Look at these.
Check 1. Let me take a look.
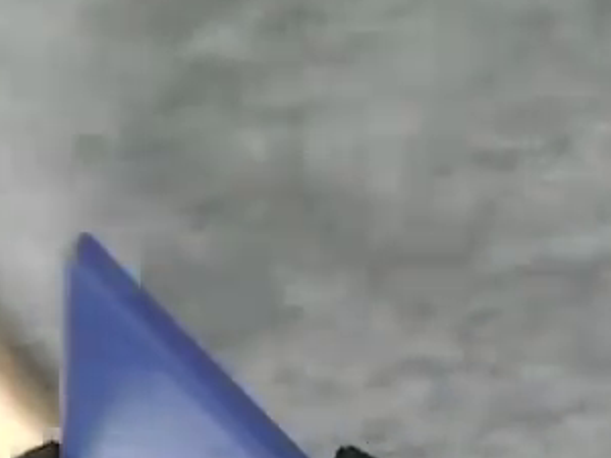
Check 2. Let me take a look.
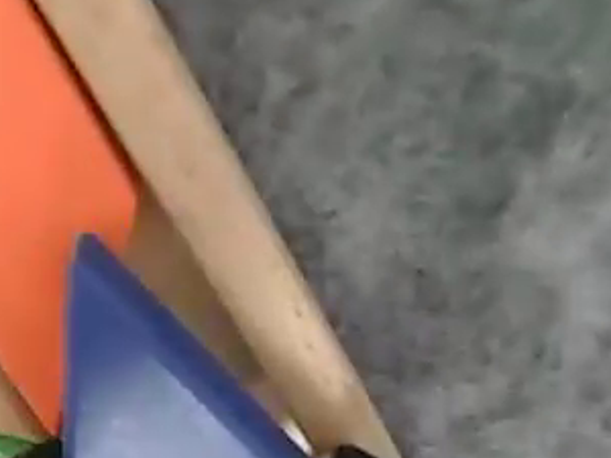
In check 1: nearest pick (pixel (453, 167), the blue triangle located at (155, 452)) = the blue triangle located at (155, 452)
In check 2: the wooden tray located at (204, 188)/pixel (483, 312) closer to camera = the wooden tray located at (204, 188)
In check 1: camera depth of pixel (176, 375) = 4.2 in
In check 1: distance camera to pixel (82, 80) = 5.0 in
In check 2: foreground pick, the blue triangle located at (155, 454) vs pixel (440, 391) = the blue triangle located at (155, 454)
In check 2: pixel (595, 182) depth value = 4.6 in
